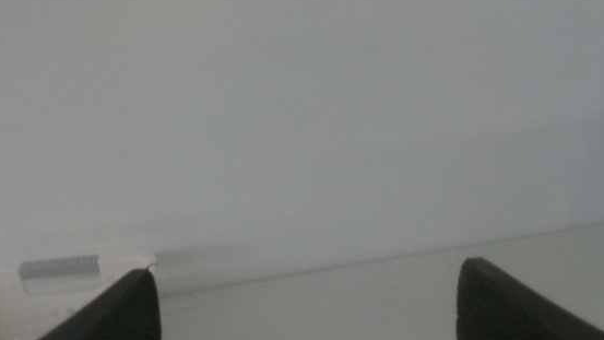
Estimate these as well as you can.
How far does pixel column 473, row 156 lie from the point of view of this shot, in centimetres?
about 62.1 cm
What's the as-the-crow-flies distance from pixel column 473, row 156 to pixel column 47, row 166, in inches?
about 19.3 in
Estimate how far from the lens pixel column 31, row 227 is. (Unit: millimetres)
about 546 mm
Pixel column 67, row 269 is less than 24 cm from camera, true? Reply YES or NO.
NO
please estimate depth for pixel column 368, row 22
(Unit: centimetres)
about 50.6 cm
